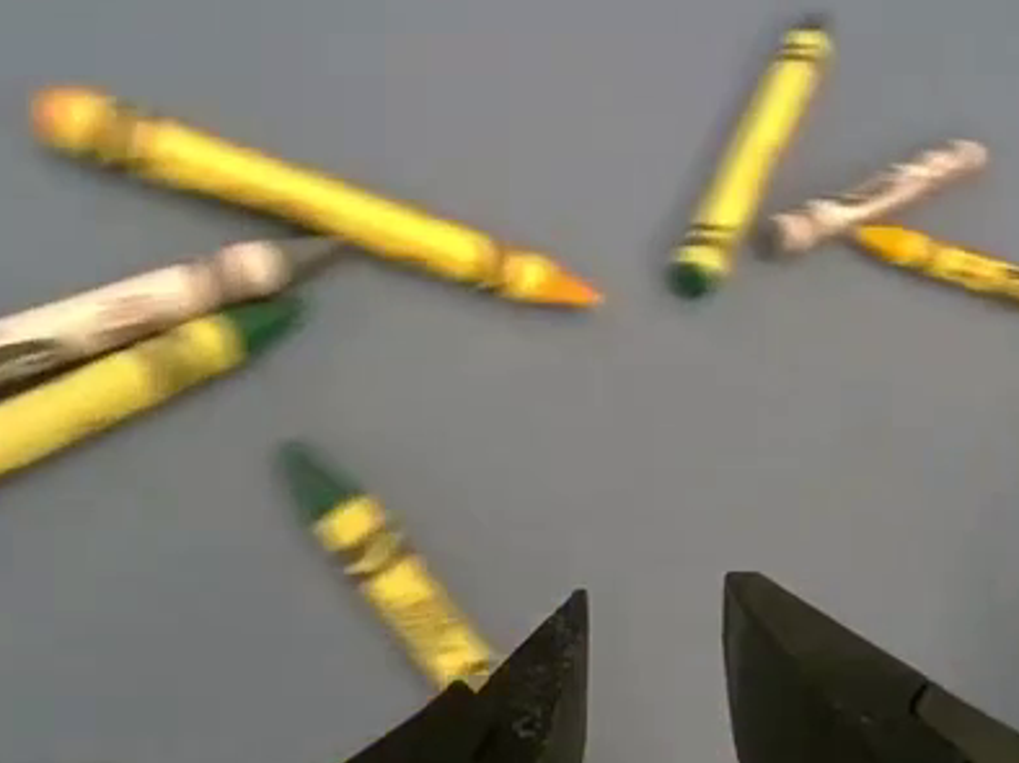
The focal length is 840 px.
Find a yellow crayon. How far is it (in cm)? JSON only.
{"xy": [89, 125], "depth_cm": 11.9}
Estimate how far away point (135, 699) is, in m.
0.11
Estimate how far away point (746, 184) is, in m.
0.17
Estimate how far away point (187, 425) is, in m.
0.12
